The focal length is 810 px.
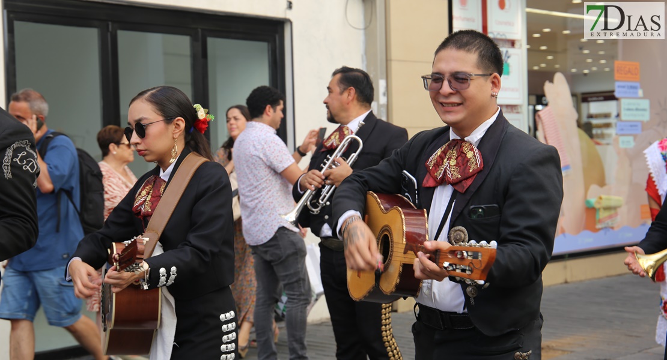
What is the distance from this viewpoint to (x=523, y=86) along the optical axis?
10.2 metres

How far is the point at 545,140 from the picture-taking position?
1032 cm

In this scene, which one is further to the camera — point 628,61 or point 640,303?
point 628,61

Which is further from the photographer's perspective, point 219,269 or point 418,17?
point 418,17

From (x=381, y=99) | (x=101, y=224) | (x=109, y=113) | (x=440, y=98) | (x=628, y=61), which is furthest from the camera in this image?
(x=628, y=61)

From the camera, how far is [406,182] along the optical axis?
131 inches

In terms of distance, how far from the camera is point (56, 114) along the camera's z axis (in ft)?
23.3

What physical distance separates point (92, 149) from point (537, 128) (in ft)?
18.5

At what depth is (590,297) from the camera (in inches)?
379

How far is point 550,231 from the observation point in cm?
279

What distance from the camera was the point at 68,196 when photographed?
235 inches

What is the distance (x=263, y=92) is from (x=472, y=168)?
389cm

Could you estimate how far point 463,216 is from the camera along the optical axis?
2928 millimetres

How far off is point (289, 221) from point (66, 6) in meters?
3.01

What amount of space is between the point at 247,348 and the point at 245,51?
9.75ft

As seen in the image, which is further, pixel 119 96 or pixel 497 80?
pixel 119 96

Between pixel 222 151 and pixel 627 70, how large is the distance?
6641 millimetres

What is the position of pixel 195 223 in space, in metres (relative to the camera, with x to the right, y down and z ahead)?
(-0.59, 0.19, 3.47)

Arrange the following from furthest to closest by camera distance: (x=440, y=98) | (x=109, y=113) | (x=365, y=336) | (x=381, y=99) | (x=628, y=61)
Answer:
(x=628, y=61), (x=381, y=99), (x=109, y=113), (x=365, y=336), (x=440, y=98)

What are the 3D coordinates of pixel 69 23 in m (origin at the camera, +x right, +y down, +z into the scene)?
(-2.27, -1.35, 6.93)

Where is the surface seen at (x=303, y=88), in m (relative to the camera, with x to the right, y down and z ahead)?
(-0.31, -0.94, 8.27)

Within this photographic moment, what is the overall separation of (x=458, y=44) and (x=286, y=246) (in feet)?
11.1

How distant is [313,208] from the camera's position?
542 centimetres
